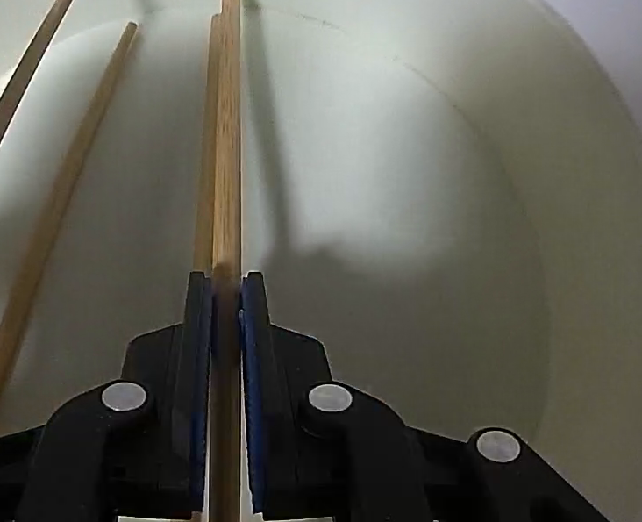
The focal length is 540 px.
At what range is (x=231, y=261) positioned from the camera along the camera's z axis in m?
0.129

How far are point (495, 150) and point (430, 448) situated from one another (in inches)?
4.63

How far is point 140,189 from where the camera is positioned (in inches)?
6.97

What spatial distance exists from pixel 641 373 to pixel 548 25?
0.090m

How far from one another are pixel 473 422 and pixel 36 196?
0.547 ft

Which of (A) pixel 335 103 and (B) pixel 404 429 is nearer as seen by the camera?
(B) pixel 404 429

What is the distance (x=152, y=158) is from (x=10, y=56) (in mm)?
93

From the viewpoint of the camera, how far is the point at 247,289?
117 mm

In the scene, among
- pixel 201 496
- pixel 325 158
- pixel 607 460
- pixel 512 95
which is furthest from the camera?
pixel 325 158

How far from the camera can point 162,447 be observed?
7.5 centimetres

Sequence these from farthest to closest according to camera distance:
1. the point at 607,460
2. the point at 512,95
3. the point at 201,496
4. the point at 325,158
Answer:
the point at 325,158 > the point at 512,95 > the point at 607,460 > the point at 201,496

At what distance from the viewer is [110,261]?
169 millimetres

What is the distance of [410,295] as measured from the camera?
0.525 ft

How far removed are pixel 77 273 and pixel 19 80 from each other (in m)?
0.067

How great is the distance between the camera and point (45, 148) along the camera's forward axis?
0.607ft

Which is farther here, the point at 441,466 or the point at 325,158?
the point at 325,158

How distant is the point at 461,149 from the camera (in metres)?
0.175

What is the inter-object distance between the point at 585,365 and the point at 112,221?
0.153 m

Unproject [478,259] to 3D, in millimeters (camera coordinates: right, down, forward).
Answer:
(49, 1, 162)

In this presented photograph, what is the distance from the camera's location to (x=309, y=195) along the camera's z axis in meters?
0.173

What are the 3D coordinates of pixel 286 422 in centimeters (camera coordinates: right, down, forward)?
(-0.5, 2.6, 8.4)

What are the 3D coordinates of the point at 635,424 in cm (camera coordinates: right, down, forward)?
(7.0, 3.8, 10.0)
